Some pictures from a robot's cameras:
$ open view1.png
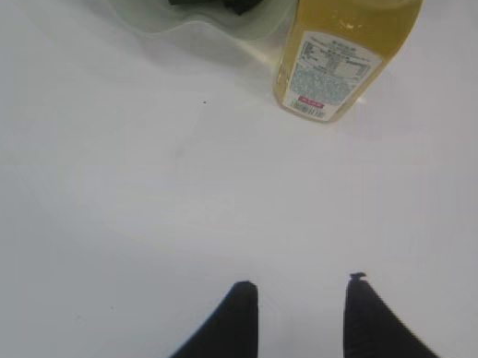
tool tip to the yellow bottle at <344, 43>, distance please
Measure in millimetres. 153 mm
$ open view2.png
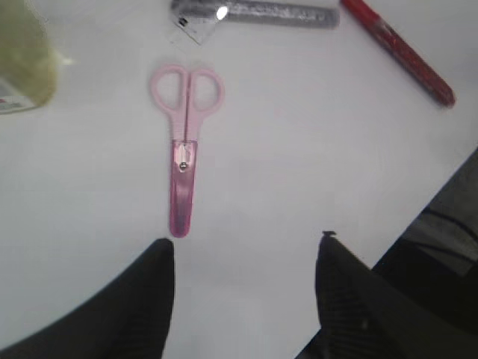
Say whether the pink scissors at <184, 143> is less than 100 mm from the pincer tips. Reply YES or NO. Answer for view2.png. NO
